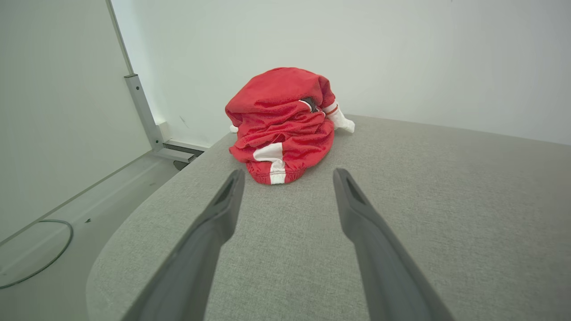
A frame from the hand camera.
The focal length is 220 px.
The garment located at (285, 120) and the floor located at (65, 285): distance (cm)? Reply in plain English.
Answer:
Between the garment located at (285, 120) and the floor located at (65, 285), the distance is 69.0 centimeters.
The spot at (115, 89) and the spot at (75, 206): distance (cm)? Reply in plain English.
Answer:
Between the spot at (115, 89) and the spot at (75, 206), the distance is 42.4 centimeters.
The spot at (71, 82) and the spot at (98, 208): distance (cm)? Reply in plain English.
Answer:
Between the spot at (71, 82) and the spot at (98, 208), the distance is 42.2 centimeters.
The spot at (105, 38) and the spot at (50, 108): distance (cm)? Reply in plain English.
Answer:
Between the spot at (105, 38) and the spot at (50, 108), the distance is 27.7 centimeters.
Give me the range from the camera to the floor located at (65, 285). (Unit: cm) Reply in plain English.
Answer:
In this image, the depth of the floor located at (65, 285) is roughly 50.0 centimeters.
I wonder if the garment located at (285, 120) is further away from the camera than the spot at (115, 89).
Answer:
Nope
